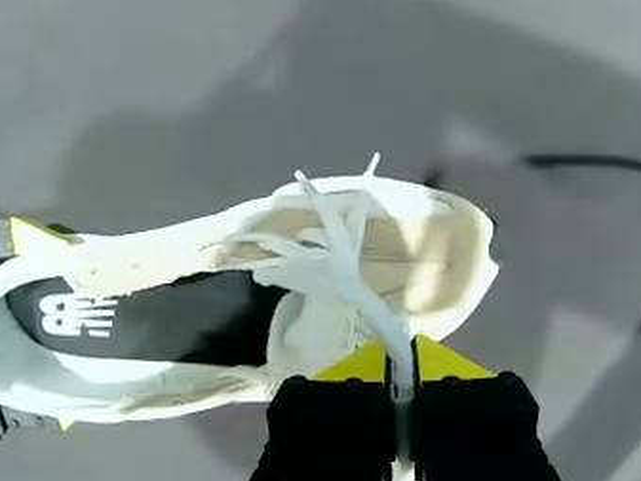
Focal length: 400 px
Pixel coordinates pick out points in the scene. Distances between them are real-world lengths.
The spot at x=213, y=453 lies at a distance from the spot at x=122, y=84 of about 242 mm.
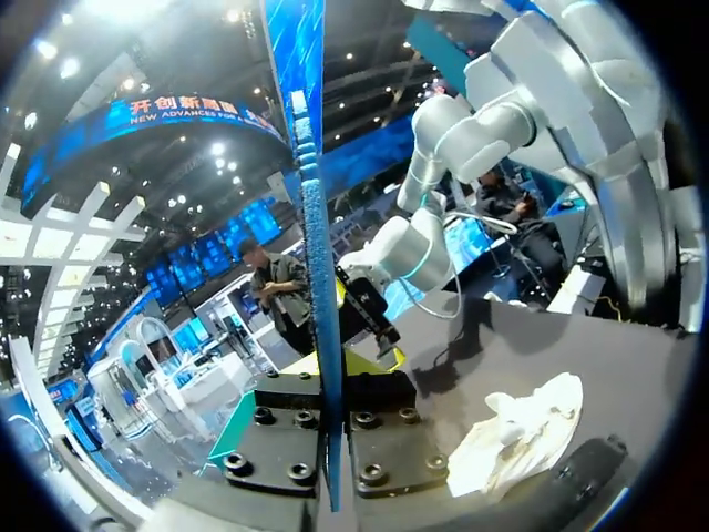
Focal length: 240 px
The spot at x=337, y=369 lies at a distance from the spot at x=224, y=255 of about 6545 mm.
